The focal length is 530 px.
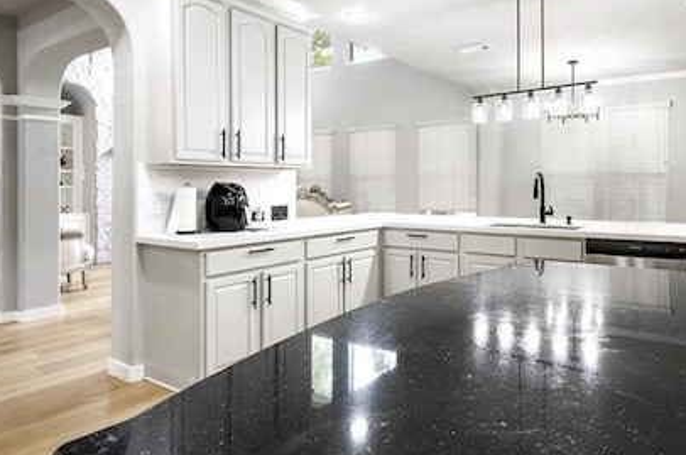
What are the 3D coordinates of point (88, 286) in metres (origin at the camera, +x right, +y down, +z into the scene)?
(-2.75, 0.62, 6.44)

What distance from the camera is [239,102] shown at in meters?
3.47

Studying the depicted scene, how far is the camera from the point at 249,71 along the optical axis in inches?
138

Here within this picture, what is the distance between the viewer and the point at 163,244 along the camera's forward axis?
3.14 metres

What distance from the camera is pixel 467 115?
7176 millimetres

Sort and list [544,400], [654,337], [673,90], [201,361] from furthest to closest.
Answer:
[673,90]
[201,361]
[654,337]
[544,400]

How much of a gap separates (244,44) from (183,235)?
126cm

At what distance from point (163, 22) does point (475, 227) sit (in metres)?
2.37

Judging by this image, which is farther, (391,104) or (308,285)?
(391,104)

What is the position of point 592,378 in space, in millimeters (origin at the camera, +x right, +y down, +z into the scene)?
(428, 258, 883)

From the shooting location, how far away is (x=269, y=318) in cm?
332

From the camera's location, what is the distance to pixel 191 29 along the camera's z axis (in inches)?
126

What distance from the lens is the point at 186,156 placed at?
3.23 m

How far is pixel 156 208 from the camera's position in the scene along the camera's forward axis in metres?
3.43

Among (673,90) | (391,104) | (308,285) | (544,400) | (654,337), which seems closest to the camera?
(544,400)

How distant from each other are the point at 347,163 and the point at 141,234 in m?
5.49

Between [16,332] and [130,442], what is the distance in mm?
4517

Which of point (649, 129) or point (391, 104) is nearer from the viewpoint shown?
point (649, 129)

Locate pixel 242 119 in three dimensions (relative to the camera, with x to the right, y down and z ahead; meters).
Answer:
(-0.63, -0.70, 3.50)

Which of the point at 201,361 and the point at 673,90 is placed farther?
the point at 673,90

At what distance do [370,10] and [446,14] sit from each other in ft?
2.05

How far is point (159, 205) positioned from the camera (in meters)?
3.45

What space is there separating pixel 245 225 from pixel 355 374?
2.71 meters
